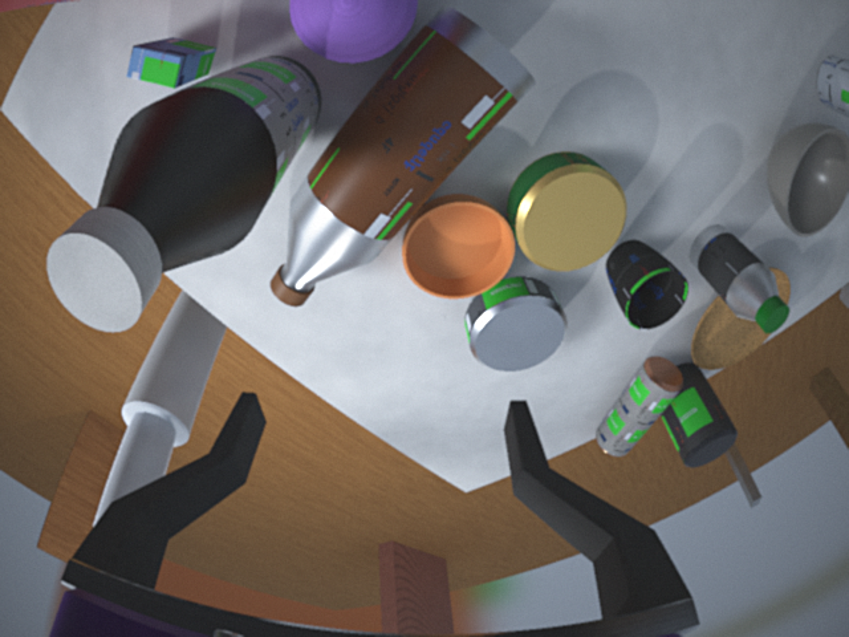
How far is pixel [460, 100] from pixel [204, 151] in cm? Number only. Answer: 13
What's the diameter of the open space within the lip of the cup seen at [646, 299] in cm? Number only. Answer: 6
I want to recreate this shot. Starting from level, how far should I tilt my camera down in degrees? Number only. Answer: 49
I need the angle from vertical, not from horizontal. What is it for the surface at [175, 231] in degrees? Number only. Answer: 25
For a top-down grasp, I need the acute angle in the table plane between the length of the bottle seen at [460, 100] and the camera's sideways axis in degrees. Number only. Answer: 50
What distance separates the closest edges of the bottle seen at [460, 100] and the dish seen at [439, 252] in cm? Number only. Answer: 1
